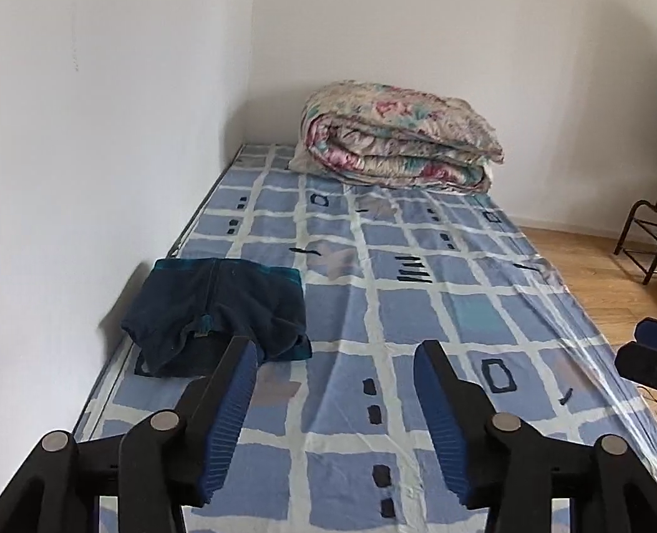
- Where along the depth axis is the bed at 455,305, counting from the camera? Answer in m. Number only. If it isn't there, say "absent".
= 0.80
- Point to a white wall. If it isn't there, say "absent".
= 50,105
